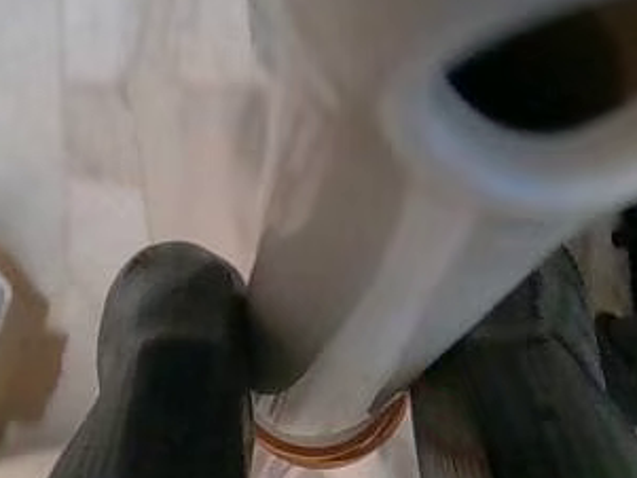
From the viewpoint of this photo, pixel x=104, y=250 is 92.8 cm away.
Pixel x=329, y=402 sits 9.2 cm from the camera.
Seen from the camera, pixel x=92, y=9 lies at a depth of 98.9 cm.
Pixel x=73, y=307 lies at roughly 88.4 cm from the camera.
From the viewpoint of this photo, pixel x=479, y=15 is 7.7 cm away.
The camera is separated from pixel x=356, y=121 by 8.8 cm.
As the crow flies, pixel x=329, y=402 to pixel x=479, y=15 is 4.2 cm.
